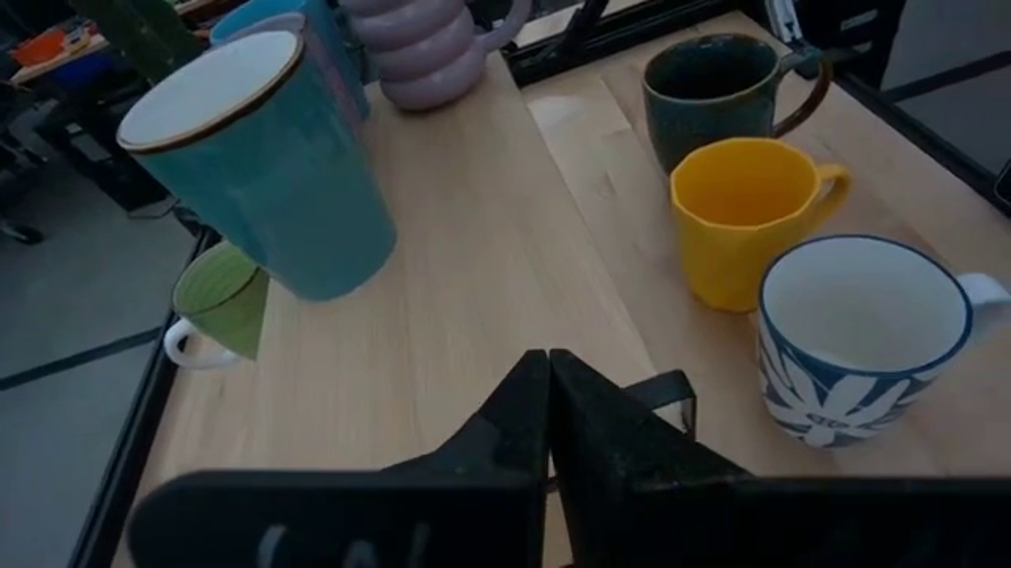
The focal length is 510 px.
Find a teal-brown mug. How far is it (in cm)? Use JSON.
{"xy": [714, 76], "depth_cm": 42.7}
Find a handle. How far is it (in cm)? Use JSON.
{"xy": [180, 330], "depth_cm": 41.6}
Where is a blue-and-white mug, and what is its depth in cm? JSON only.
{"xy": [872, 316], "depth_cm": 25.8}
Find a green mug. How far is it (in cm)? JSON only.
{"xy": [218, 294], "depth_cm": 41.8}
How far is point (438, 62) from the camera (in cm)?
37.5
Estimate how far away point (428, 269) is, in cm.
27.8
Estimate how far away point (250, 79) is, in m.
0.219
